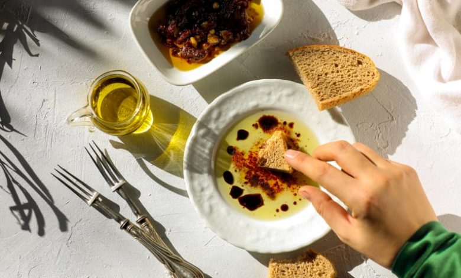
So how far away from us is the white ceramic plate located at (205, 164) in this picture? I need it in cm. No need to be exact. 82 cm
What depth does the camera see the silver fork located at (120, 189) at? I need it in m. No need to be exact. 0.83 m
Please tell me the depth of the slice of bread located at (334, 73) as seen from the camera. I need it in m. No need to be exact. 0.82 m
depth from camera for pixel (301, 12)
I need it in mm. 841 mm
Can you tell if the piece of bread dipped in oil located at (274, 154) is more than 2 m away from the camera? Nope
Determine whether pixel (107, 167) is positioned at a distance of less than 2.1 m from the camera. Yep
